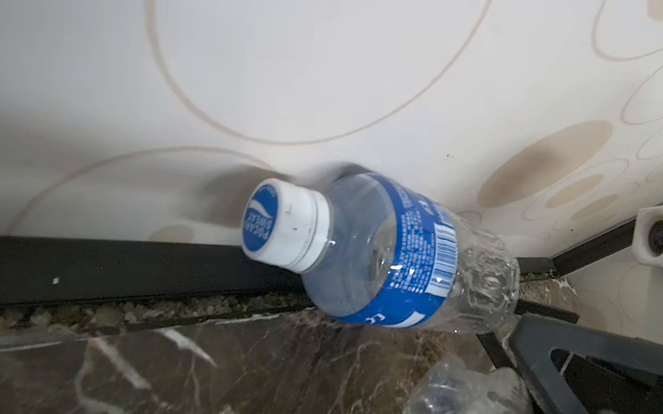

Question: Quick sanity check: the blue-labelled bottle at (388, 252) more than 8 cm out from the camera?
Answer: Yes.

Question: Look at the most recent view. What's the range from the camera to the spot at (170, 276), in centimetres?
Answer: 17.1 cm.

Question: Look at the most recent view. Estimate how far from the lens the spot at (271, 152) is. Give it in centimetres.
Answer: 16.2 cm.

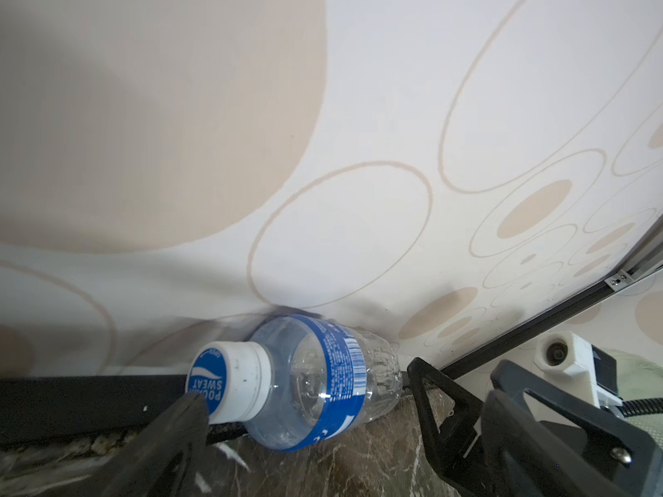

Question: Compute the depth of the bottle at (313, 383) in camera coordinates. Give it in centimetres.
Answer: 13.3 cm.

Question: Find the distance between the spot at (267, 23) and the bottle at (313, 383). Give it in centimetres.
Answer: 12.9 cm.

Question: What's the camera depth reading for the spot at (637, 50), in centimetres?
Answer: 11.6 cm.

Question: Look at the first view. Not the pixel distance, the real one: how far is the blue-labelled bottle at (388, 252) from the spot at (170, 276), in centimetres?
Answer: 8.7 cm.

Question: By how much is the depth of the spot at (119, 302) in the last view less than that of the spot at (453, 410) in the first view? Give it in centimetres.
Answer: 4.0 cm.

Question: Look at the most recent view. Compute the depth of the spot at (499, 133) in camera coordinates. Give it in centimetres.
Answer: 12.6 cm.

